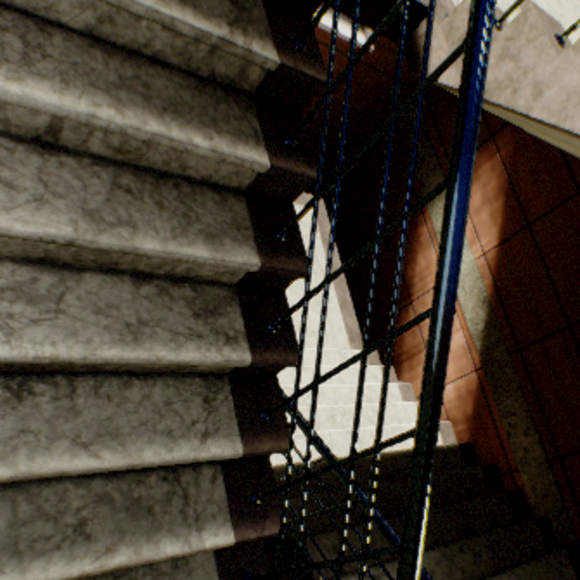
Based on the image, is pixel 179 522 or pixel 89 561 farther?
pixel 179 522

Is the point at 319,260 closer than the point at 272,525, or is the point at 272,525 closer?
the point at 272,525

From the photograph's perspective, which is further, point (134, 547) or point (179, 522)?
point (179, 522)

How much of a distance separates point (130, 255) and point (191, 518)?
94cm

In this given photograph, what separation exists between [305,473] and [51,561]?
0.83m

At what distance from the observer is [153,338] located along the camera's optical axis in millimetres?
1800

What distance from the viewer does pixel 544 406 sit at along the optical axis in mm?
4634

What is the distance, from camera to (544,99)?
207cm

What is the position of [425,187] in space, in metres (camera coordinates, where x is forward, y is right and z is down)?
(6.03, 1.45, -1.04)

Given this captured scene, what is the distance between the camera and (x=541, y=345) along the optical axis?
15.6ft

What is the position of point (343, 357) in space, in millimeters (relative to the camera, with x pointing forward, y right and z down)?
(6021, 604, 776)

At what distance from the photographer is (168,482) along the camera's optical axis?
194 cm

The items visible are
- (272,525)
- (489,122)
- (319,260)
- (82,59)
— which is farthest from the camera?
(319,260)

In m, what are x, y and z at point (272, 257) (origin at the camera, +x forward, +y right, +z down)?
(2.04, -0.06, -0.10)

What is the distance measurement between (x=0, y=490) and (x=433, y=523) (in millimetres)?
3214

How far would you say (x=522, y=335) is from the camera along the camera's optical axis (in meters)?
4.91

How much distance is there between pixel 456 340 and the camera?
549 cm

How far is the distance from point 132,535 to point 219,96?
1513 mm

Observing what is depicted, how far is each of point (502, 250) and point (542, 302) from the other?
0.66 meters

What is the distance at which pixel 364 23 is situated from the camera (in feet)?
8.41

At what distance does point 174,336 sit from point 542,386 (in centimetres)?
391

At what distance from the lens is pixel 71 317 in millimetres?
1686

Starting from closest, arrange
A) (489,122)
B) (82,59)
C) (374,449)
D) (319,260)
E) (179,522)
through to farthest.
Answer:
(374,449) < (82,59) < (179,522) < (489,122) < (319,260)
